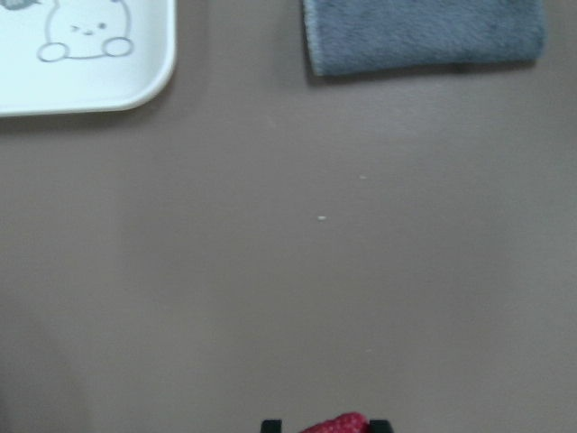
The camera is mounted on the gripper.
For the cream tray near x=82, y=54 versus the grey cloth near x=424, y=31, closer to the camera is the grey cloth.
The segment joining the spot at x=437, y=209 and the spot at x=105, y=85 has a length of 0.20 metres.
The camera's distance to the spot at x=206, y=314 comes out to 0.23 metres.
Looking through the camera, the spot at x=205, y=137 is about 0.24 metres away.
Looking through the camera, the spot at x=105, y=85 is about 0.25 metres away.
